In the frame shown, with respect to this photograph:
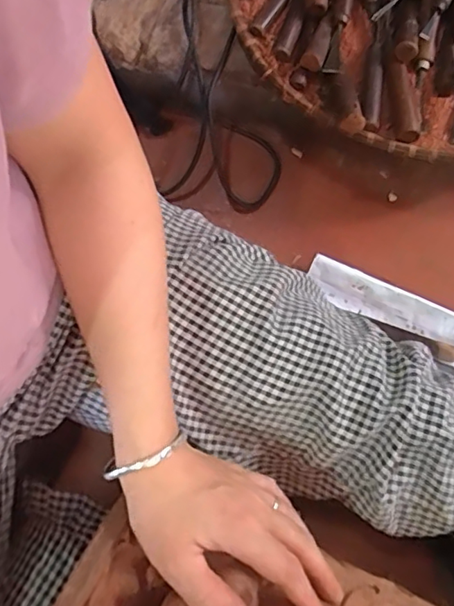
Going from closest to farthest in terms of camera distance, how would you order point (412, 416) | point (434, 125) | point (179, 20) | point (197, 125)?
point (412, 416)
point (434, 125)
point (179, 20)
point (197, 125)

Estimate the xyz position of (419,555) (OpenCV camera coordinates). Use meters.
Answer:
(0.185, 0.231, 0.549)

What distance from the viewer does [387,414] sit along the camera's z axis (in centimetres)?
43.5

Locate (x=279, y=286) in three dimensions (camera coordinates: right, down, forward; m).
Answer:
(0.047, -0.018, 0.467)

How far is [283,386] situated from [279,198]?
1.036ft

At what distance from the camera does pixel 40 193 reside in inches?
13.20

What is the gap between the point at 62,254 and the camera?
358 millimetres

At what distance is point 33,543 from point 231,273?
28.6cm

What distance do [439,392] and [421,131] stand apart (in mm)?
268

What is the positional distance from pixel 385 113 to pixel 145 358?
37.8cm

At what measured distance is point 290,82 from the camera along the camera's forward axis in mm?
553

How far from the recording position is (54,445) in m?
0.58

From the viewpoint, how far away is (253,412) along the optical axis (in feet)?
1.48

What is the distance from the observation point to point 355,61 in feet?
1.86

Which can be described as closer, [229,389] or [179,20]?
[229,389]

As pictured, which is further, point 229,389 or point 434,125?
point 434,125

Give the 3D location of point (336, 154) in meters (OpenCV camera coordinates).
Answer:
(0.140, -0.192, 0.653)

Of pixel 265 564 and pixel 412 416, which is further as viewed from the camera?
pixel 412 416

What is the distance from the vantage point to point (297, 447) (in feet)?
1.53

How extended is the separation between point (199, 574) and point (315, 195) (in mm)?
446

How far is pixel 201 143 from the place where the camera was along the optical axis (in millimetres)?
639

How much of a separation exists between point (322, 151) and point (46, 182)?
16.52 inches

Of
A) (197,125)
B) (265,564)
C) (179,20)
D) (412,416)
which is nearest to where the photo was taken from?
(265,564)
